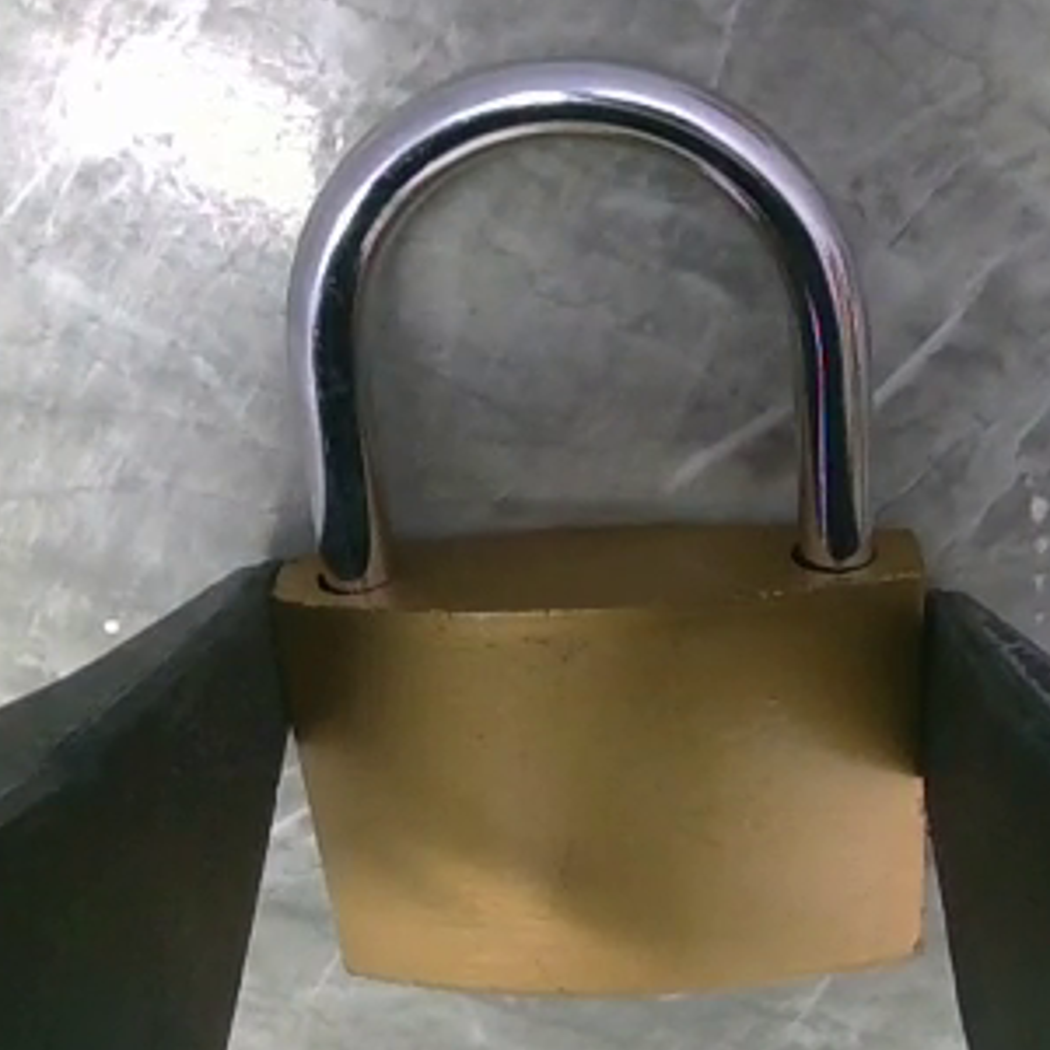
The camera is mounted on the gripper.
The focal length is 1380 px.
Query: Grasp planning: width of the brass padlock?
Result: approx. 5.6 centimeters
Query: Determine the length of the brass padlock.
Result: approx. 9.5 centimeters
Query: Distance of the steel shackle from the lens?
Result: approx. 12.6 centimeters
